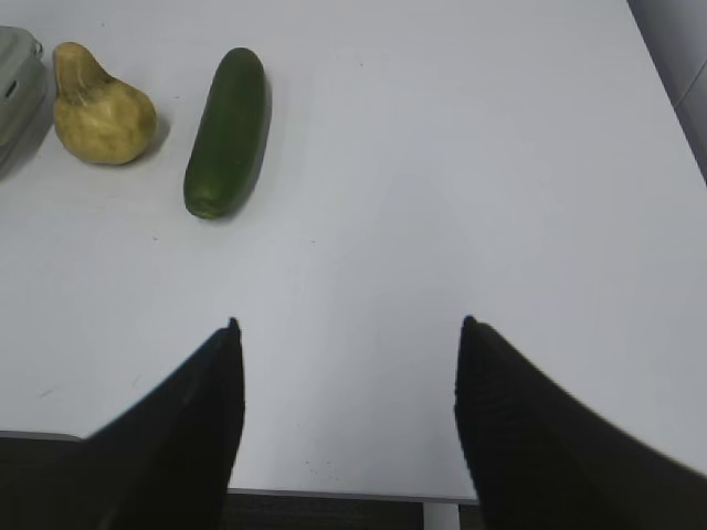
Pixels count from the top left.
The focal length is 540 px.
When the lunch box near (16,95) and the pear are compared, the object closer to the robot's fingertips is the pear.
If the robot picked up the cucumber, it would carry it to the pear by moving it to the left in the frame.
